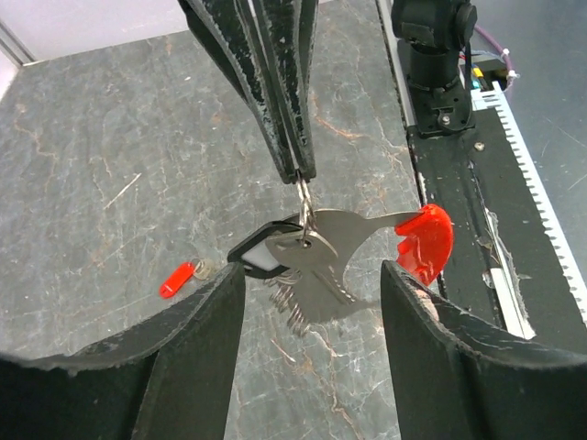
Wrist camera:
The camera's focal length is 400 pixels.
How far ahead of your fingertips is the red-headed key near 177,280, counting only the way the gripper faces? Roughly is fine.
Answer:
Approximately 0.15 meters.
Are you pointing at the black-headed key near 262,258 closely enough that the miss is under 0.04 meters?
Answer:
Yes
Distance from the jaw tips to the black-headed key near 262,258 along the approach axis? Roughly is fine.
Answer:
Close to 0.01 meters.
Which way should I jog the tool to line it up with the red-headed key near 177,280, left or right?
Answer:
Left.
